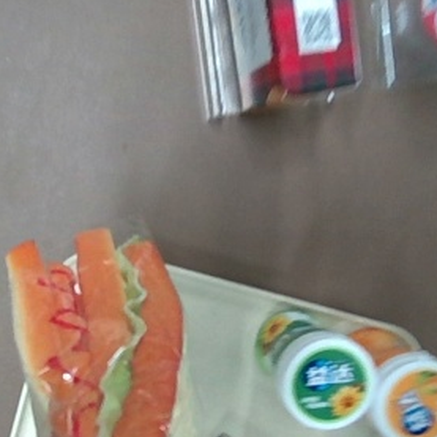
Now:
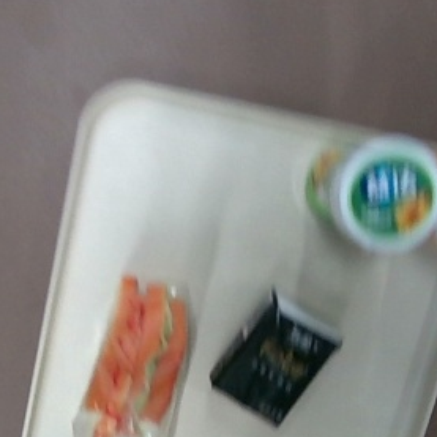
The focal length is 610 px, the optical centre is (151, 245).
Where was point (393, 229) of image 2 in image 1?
[329, 413]
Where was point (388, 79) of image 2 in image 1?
[333, 253]
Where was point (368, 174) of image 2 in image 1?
[310, 365]
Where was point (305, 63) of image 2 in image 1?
[260, 235]
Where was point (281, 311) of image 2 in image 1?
out of view
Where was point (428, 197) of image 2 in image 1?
[361, 388]
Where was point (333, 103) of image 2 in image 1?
[283, 271]
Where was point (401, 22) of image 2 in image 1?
[347, 204]
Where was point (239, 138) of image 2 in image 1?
[196, 297]
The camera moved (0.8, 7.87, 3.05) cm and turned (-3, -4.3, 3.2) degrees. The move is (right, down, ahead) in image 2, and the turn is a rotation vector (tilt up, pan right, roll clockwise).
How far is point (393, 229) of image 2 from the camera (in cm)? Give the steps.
Same point in image 1: (329, 413)
Lens distortion: small
Without the rotation = (329, 413) rotated by (3, 4.3, -3.2) degrees = (386, 371)
Parallax in y = 371 - 229 = 142 px
Pixels from centre = 371 - 245 = 126 px
Depth = (focal length × move down - pixels from centre × move ahead) / parallax = (610 × 7.87 - 126 × 3.05) / 142 = (4800.7 - 384.3) / 142 = 4416.4 / 142 = 31.1 cm
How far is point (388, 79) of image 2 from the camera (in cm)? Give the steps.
Same point in image 1: (333, 253)
Lens distortion: small
Without the rotation = (333, 253) rotated by (3, 4.3, -3.2) degrees = (384, 209)
Parallax in y = 209 - 79 = 130 px
Pixels from centre = 209 - 245 = -36 px
Depth = (focal length × move down - pixels from centre × move ahead) / parallax = (610 × 7.87 - (-36) × 3.05) / 130 = (4800.7 - (-109.8)) / 130 = 4910.5 / 130 = 37.8 cm
